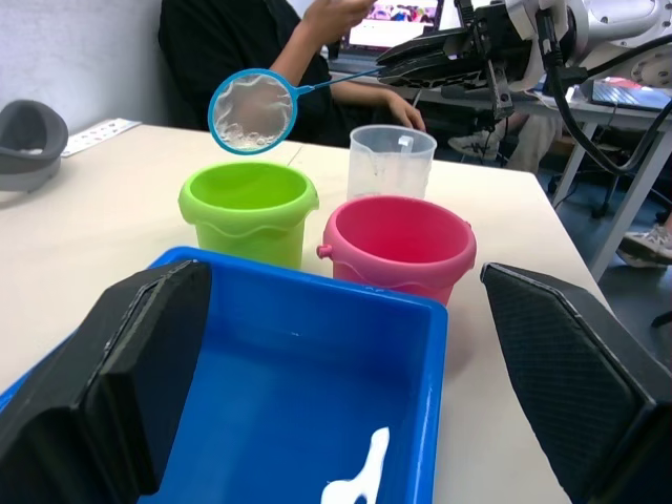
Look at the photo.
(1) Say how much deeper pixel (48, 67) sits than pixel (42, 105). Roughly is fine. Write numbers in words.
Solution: thirteen centimetres
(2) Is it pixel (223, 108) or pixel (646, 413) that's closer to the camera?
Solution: pixel (646, 413)
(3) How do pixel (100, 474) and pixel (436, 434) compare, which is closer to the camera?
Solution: pixel (100, 474)
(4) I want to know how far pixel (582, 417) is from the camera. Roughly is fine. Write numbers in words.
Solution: six centimetres
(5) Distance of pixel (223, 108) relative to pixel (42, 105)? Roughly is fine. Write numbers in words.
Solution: thirty-eight centimetres
